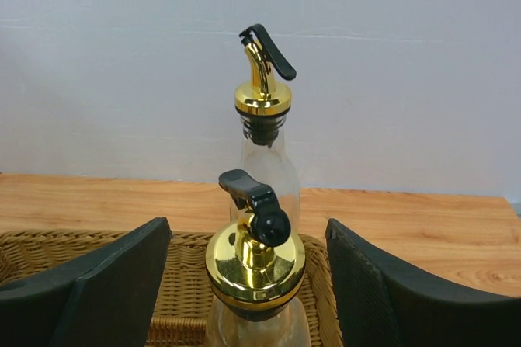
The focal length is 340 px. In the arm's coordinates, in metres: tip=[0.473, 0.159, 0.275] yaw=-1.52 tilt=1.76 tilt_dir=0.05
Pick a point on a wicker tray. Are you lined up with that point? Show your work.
Wicker tray: pixel (21, 252)
Going straight down, the gripper lands: below the image
Gap right in the image ≈ -0.270 m
Gap up in the image ≈ 0.147 m
Image right, in the arm's axes = (cos(yaw), sin(yaw)) = (cos(-1.52), sin(-1.52)) = (0.051, -0.999)
Image up, in the arm's axes = (-sin(yaw), cos(yaw)) = (0.999, 0.051)
Move = gap right × image right + gap up × image up = -0.270 × (0.051, -0.999) + 0.147 × (0.999, 0.051) = (0.133, 0.277) m
Goal = tip + move = (0.473, 0.159) + (0.133, 0.277) = (0.606, 0.436) m
Distance to move = √(0.133² + 0.277²) = 0.307 m
Lined up (within 0.02 m)? 0.307 ≥ 0.02, so no
